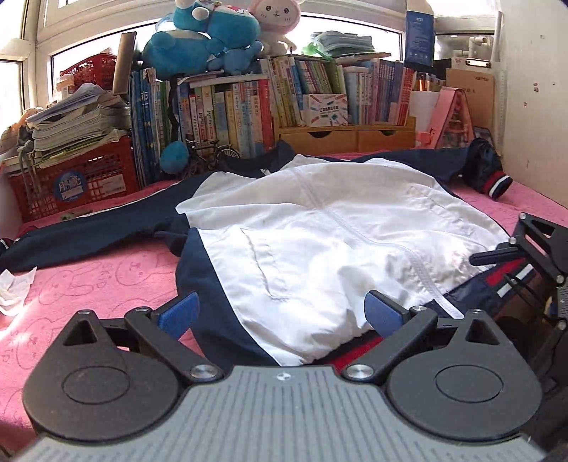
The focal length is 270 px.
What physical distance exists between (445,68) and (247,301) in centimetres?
103.1

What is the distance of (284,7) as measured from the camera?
0.55m

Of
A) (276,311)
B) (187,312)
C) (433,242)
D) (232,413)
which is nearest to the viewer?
(232,413)

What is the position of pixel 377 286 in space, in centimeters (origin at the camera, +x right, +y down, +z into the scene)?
(7.8, 4.5, 20.7)

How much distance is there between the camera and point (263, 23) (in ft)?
1.89

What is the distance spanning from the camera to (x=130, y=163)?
516mm

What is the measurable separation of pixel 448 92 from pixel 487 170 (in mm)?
282

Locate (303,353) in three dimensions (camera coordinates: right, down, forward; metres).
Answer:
(0.013, 0.079, 0.158)

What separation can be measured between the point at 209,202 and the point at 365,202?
24.1cm

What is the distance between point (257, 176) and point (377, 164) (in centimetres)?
26.3

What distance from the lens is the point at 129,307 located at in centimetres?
22.9

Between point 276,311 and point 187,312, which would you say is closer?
point 187,312

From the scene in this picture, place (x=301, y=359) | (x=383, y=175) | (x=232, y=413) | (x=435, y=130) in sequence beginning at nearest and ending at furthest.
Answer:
(x=232, y=413) → (x=301, y=359) → (x=383, y=175) → (x=435, y=130)

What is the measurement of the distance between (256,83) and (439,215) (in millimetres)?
523

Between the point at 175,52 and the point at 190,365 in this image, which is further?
the point at 175,52

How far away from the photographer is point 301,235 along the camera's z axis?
29.3 centimetres

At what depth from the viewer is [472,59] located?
56.1cm

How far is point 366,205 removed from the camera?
384mm

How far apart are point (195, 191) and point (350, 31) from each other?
80.7cm

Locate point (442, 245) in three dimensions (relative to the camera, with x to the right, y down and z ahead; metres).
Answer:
(0.175, 0.016, 0.254)

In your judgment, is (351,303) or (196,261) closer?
(351,303)

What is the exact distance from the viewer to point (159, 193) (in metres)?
0.47

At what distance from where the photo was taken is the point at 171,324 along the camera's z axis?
10.4cm
